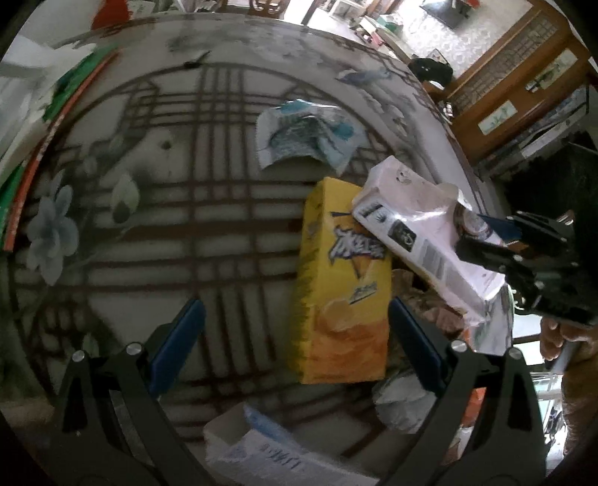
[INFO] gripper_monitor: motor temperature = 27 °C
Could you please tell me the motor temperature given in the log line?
27 °C
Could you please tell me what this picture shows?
It shows a gripper with blue-padded fingers reaching towards a yellow box on a patterned table, with several wrappers and packages around it.
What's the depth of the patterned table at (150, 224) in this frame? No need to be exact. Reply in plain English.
136 mm.
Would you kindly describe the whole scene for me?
A patterned table with a lattice and flower design fills most of the view, holding a yellow box, a pale pink package, a crumpled blue and white wrapper and other packaging. Black gripper fingers with blue pads come in from the bottom, and another black gripper and part of a person's hand are at the right. Behind the table, there is a room with a brown wooden door or panel.
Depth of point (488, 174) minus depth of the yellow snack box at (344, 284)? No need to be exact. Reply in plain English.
I'd say 1834 mm.
